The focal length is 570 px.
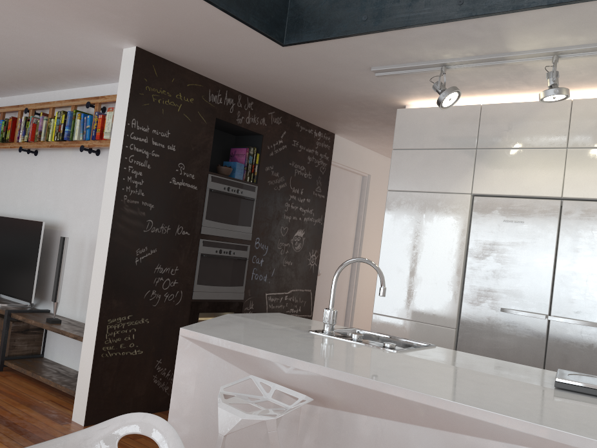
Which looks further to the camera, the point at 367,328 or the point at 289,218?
the point at 367,328

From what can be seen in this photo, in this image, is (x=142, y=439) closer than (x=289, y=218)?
Yes

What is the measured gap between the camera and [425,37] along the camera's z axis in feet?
10.0

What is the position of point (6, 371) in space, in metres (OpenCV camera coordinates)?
(-2.42, 1.23, 4.69)

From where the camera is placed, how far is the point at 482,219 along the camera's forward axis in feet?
12.6

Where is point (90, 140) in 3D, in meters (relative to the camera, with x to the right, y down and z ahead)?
(-1.70, -0.68, 4.64)

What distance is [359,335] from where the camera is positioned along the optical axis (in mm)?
2719

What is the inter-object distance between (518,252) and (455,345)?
747 millimetres

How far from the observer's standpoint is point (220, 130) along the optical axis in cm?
489

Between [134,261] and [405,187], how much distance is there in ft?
6.54

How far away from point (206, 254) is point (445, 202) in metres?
1.82

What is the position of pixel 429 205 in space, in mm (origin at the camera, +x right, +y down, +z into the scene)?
(921, -132, 4059)

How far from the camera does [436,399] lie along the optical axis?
6.27 feet

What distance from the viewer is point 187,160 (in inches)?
165

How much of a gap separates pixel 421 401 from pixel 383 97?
9.15 feet

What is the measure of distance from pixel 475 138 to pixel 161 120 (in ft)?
7.10

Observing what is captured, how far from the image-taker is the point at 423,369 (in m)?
2.28

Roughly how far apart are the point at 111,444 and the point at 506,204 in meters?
2.88

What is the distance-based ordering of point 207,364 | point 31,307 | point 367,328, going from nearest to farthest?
1. point 207,364
2. point 31,307
3. point 367,328

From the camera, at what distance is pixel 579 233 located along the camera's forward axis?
3.48 m

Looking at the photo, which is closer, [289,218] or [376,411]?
[376,411]

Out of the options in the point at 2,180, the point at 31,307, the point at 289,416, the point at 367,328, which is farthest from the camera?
the point at 367,328

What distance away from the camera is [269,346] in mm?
2437
